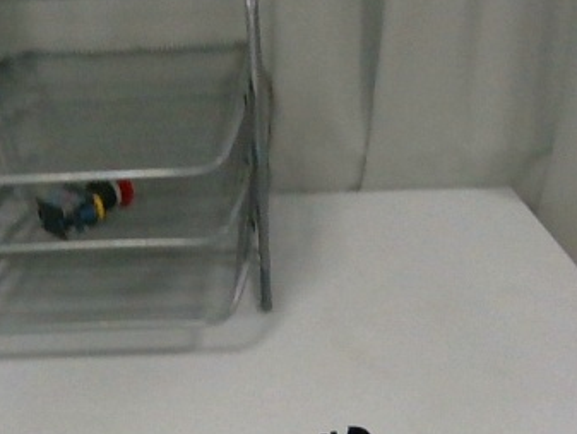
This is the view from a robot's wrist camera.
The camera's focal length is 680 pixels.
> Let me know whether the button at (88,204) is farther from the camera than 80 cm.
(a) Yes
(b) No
(b) No
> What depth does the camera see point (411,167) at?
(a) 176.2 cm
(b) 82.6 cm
(b) 82.6 cm
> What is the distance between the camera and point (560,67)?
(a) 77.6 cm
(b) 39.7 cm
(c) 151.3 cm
(a) 77.6 cm
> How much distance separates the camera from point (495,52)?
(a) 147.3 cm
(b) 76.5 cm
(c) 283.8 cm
(b) 76.5 cm
